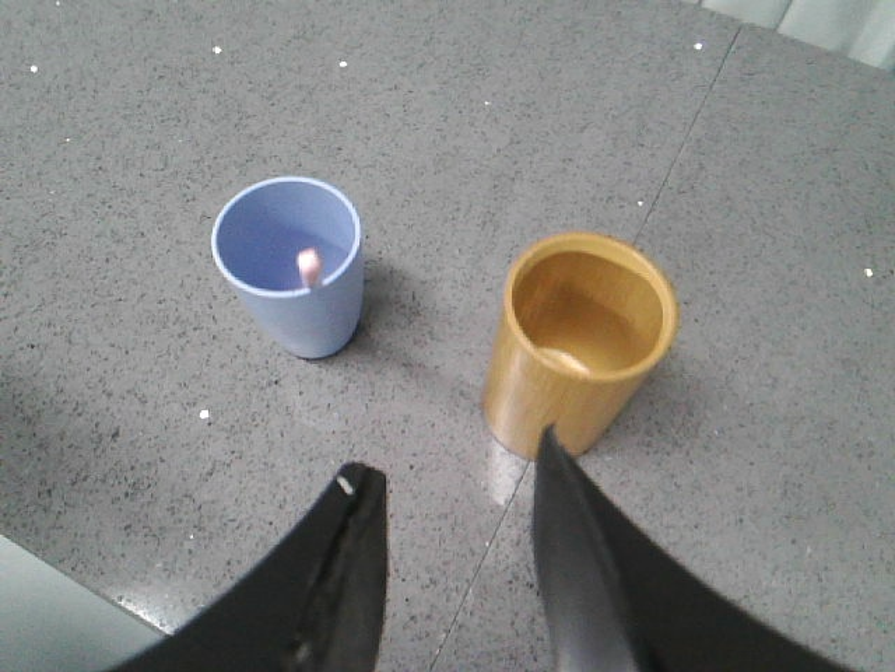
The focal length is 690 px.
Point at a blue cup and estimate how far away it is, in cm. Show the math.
Location: (277, 217)
Edge pixels: (250, 187), (353, 331)
Apparent size = sqrt((353 - 250)**2 + (331 - 187)**2) = 177 px
Real size ~ 10.7 cm
Distance from the camera = focal length * real size / apparent size = 690 * 10.7 / 177 = 41.7 cm
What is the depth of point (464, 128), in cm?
55.2
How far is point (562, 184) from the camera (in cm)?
52.7
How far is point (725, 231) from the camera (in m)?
0.510
